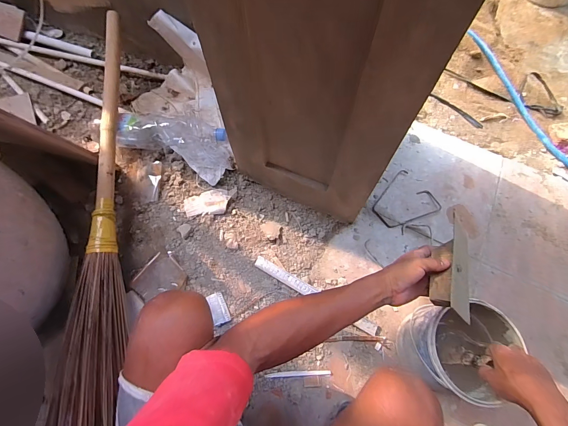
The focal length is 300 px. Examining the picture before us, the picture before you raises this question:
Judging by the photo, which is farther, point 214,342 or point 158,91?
point 158,91

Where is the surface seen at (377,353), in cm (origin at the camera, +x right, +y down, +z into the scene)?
(22.0, 33.1, 70.6)

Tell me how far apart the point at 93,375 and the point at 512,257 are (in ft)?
3.263

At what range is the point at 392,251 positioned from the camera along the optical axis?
80.2 cm

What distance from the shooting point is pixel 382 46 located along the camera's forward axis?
1.172 feet

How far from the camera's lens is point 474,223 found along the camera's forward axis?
845 millimetres

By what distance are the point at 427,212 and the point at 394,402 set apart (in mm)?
611

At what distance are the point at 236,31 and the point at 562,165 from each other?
44.09 inches

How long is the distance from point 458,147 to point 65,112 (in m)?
1.192

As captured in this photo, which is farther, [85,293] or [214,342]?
[85,293]

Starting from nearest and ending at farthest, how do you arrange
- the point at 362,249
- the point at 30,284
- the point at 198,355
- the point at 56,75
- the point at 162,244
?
the point at 198,355
the point at 30,284
the point at 162,244
the point at 362,249
the point at 56,75

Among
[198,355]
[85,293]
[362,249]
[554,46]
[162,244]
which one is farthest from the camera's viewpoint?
[554,46]

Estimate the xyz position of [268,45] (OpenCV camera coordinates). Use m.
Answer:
(-0.024, -0.250, 0.441)

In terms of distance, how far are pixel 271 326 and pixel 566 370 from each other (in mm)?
769

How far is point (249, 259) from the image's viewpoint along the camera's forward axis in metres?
0.743

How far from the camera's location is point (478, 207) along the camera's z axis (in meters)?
0.860

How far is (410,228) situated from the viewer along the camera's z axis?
82.8 centimetres

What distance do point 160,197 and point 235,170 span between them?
8.42 inches

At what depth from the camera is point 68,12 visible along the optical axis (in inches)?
35.45

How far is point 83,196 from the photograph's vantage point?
0.756 m

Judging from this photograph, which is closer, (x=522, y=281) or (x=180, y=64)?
(x=522, y=281)

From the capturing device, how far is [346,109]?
1.575 ft

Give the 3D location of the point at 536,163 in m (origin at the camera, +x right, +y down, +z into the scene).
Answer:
(0.834, -0.163, 0.965)
